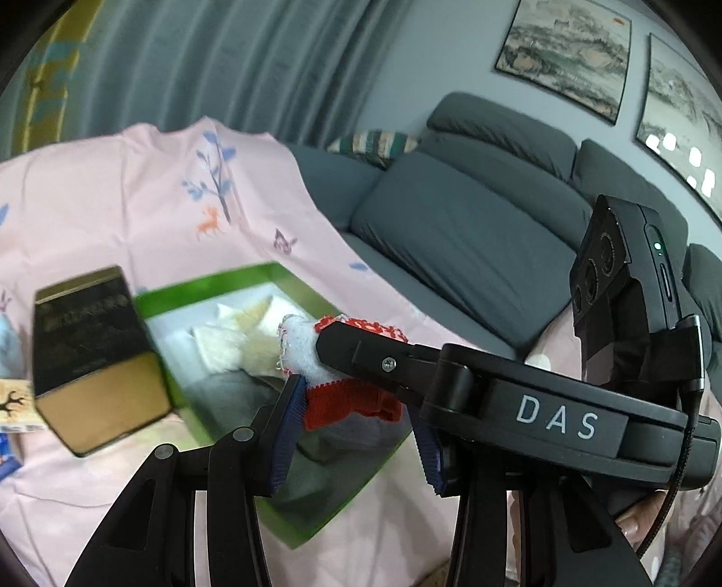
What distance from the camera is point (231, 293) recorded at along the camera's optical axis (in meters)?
0.330

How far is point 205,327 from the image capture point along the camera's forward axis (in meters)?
0.227

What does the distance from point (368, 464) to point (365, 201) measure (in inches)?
31.25

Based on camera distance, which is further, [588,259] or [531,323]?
[531,323]

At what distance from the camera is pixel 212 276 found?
29.4 centimetres

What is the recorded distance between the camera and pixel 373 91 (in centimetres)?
117.9

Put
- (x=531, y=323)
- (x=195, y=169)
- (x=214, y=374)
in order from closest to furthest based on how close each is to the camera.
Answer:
(x=214, y=374)
(x=195, y=169)
(x=531, y=323)

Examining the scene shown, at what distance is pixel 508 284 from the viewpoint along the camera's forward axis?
63.1cm

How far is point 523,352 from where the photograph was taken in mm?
610

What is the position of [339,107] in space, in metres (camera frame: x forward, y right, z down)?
(1.129, -0.101, -0.900)

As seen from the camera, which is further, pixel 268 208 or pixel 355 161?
pixel 355 161

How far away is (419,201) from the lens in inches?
29.95

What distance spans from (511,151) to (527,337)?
2.044 ft

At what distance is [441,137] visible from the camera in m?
0.869

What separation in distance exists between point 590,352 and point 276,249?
21.08 inches

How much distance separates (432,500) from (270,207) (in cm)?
59.3

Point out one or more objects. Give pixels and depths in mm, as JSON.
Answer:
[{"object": "green tray", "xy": [294, 283], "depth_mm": 356}, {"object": "grey cloth", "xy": [226, 389], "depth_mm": 209}, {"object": "pink printed cloth", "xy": [135, 203], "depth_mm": 394}, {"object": "grey sofa", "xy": [475, 235], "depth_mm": 689}]

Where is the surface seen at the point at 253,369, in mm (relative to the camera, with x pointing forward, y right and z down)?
(214, -89, 62)
